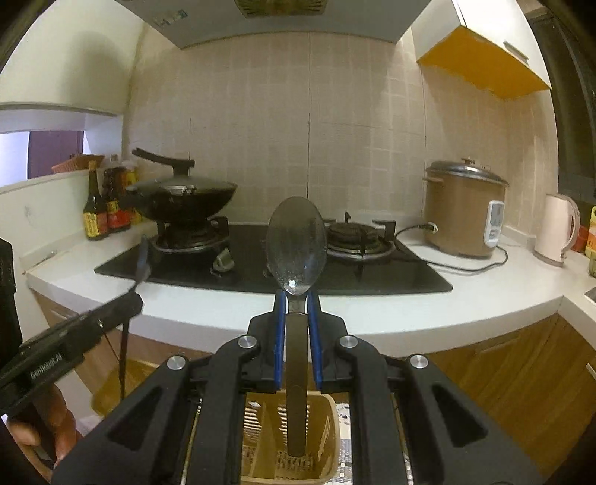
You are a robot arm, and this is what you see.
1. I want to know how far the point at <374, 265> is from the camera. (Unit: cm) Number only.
44.8
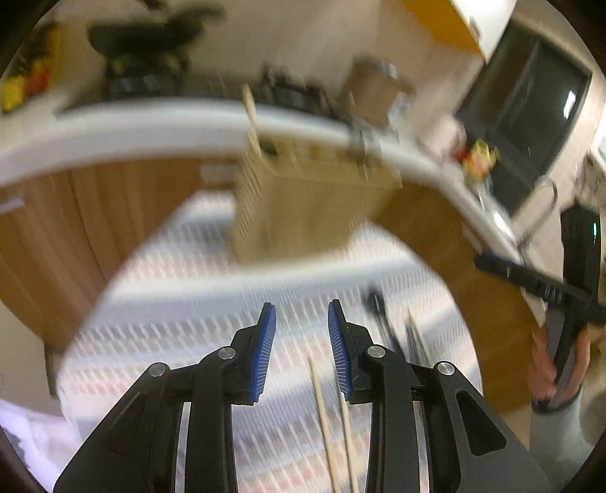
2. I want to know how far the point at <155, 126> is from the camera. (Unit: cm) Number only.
23.5
